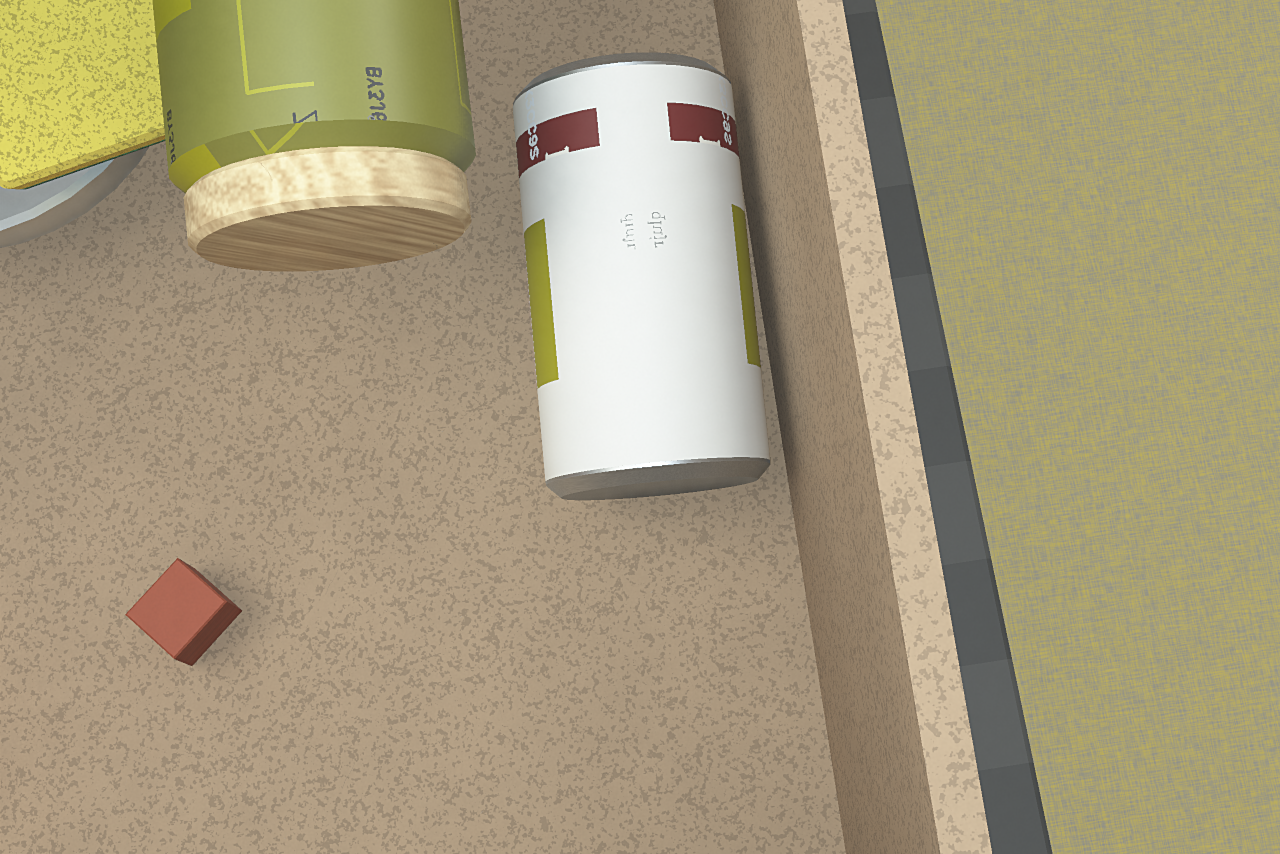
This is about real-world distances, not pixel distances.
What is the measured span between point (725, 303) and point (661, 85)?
0.210 feet

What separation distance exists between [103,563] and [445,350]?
124 millimetres

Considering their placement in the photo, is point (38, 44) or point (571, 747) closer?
point (38, 44)

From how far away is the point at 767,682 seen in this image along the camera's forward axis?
51.1 cm

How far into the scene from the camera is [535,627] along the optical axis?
51.5cm

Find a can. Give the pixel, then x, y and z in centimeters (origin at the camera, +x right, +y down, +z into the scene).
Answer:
[639, 278], at (0.0, -4.1, 46.6)

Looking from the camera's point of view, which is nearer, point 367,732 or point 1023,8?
point 367,732

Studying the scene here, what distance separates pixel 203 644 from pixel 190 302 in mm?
112

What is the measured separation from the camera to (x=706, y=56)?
561 millimetres

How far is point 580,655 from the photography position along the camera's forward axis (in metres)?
0.513

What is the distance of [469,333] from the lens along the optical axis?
21.18 inches

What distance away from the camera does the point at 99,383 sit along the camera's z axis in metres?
0.535

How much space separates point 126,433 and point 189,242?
12.0 centimetres

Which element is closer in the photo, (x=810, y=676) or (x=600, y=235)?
(x=600, y=235)

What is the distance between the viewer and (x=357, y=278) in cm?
54.3

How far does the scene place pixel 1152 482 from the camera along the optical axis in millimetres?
1428

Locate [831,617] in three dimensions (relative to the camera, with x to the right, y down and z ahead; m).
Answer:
(0.052, 0.052, 0.461)

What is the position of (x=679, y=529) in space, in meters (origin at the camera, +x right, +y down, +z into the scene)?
(0.012, 0.032, 0.522)
